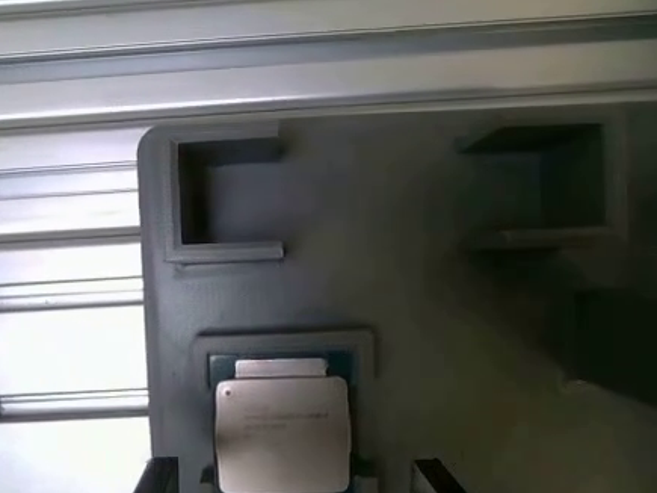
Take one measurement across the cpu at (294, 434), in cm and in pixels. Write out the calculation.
Physical size ≈ 4.2 cm
Edge pixels: (213, 434), (351, 434)
Apparent size = 351 − 213 = 138 px
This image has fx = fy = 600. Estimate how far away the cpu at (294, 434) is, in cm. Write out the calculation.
Depth = focal length × physical size / apparent size = 600 × 4.2 / 138 = 18.3 cm
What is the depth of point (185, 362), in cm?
19.6
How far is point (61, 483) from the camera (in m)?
0.209
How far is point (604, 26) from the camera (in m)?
0.198
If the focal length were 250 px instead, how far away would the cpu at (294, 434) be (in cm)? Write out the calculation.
Depth = focal length × physical size / apparent size = 250 × 4.2 / 138 = 7.6 cm
